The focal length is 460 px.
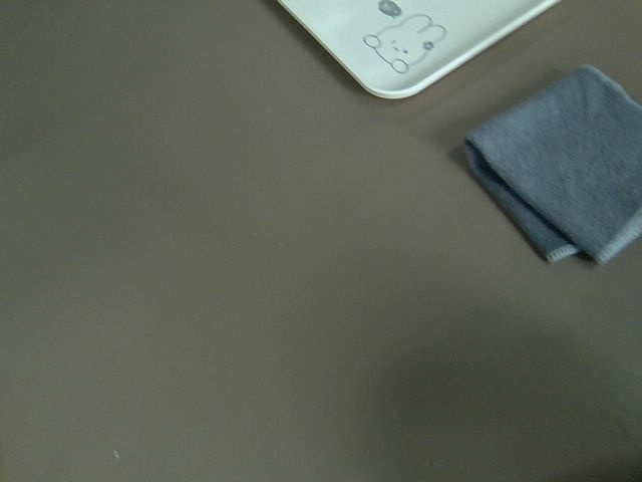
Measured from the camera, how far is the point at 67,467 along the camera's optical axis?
30.9 centimetres

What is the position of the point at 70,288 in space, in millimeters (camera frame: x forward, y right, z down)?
(371, -201, 39)

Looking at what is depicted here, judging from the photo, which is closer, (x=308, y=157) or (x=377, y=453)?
(x=377, y=453)

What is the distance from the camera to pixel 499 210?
13.31 inches

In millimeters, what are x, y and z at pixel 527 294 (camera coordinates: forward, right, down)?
(308, 136, 37)

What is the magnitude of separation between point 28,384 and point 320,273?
0.230 meters

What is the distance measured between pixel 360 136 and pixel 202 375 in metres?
0.224

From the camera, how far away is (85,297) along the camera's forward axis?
1.197 ft

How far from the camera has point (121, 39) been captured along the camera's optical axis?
0.499 meters

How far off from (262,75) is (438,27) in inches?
6.64

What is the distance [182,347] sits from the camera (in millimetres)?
333

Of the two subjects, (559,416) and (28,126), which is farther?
(28,126)

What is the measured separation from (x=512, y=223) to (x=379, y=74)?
0.179 metres

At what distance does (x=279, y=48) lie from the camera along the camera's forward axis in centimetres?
45.1

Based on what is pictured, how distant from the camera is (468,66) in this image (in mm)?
400

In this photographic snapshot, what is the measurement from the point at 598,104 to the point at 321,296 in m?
0.255

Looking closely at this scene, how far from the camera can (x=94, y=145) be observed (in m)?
0.436

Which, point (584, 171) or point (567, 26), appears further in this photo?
point (567, 26)

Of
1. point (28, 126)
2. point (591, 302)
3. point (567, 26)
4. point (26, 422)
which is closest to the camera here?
point (591, 302)

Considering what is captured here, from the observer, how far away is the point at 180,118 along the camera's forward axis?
43.2 cm

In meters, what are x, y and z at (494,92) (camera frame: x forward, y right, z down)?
(0.384, 0.142, -0.121)

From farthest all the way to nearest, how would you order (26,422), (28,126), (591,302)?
(28,126) → (26,422) → (591,302)

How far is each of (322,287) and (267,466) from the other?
121mm
